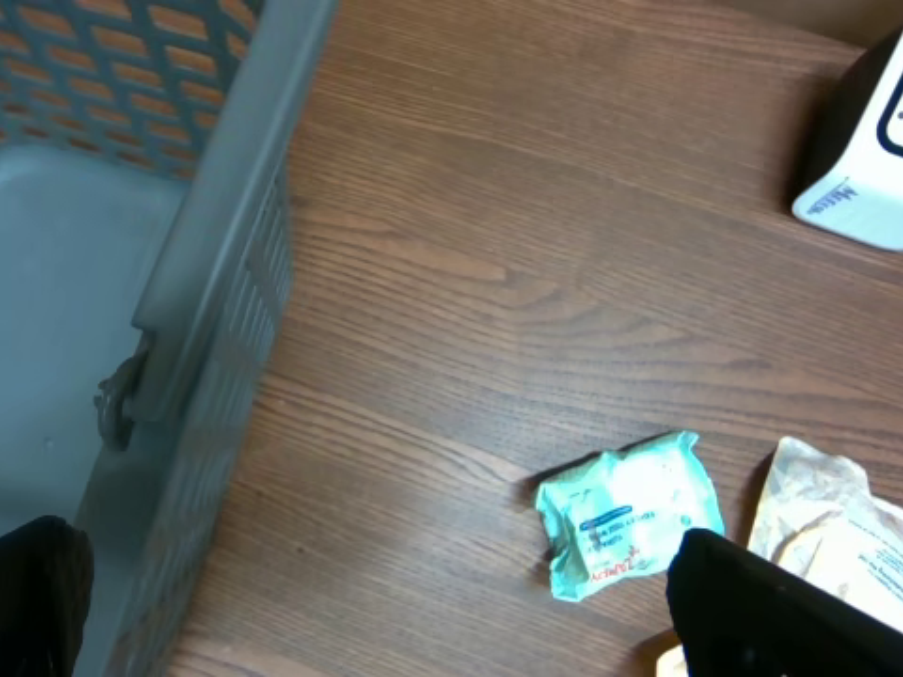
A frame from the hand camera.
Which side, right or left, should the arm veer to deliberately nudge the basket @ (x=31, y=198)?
left
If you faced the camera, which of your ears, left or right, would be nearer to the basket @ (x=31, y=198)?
right
